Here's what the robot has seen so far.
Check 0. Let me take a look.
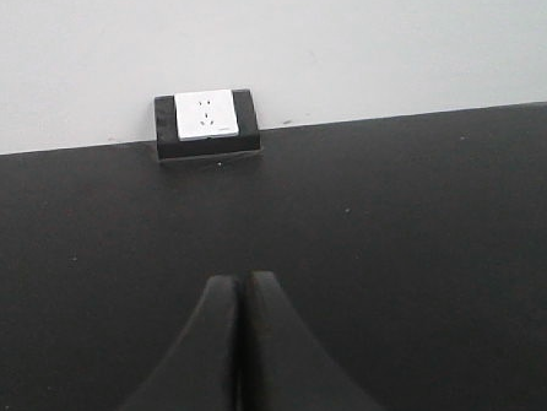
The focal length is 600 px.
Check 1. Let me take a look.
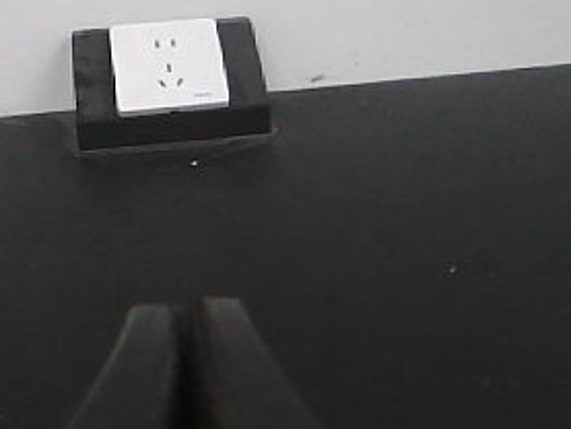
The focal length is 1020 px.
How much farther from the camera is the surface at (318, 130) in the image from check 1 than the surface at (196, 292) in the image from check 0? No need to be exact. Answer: 23 centimetres
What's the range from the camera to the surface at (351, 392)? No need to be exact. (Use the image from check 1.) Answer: 49 centimetres
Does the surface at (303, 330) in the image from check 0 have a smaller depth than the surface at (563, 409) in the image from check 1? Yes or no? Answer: Yes
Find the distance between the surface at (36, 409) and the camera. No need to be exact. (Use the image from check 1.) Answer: 47 centimetres
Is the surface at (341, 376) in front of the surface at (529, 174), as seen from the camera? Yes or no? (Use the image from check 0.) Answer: Yes
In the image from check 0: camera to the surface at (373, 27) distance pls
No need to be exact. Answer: 89 centimetres
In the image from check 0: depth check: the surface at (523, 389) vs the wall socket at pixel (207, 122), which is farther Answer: The wall socket at pixel (207, 122)
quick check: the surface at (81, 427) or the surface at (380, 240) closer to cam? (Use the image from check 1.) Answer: The surface at (81, 427)
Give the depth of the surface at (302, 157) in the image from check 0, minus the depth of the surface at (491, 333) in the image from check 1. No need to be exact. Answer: 28 centimetres
